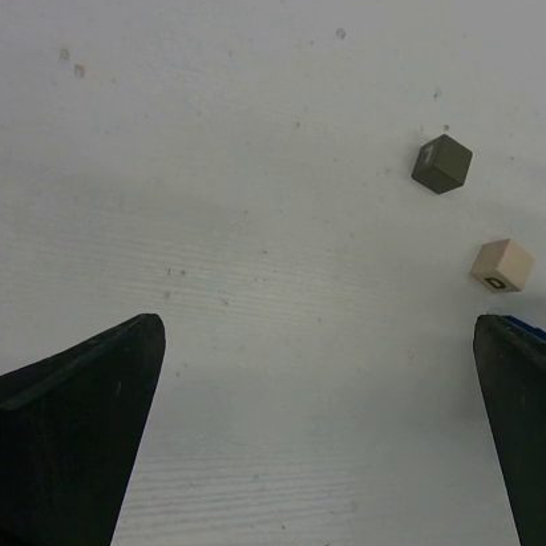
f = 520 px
Question: If rows were numbered upward starting from the bottom edge, which of the beige cube at (502, 267) or the dark cube at (444, 158) would be in a lower-numbered row?
1. the dark cube
2. the beige cube
Answer: 2. the beige cube

Question: If you crop this photo from the top edge downward, is the dark cube at (444, 158) the last of the two to be cut away, compared with the beige cube at (502, 267)?
1. no
2. yes
Answer: 1. no

